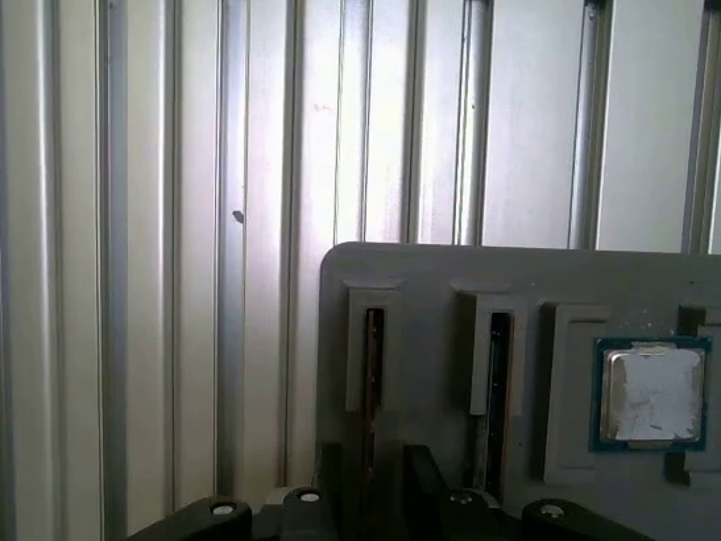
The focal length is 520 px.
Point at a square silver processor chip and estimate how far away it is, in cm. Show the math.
Location: (653, 381)
Edge pixels: (650, 447), (654, 343)
Span in pixels = sqrt((654 - 650)**2 + (447 - 343)**2) = 104 px
True span ~ 3.3 cm
Distance from the camera = focal length * true span / span in pixels = 520 * 3.3 / 104 = 16.5 cm
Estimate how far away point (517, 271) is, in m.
0.17
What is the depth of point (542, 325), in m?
0.17
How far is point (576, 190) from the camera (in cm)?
17.4
